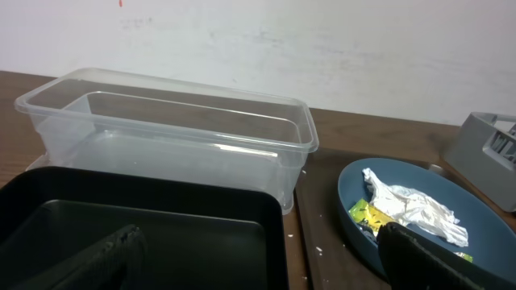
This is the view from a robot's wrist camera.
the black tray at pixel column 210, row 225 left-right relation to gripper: left
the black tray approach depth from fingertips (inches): 6.0
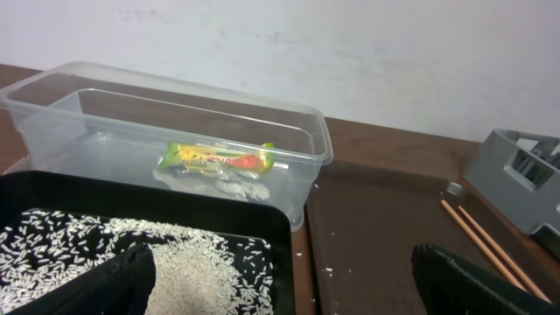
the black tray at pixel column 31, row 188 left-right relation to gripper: left
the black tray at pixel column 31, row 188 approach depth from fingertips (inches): 6.2
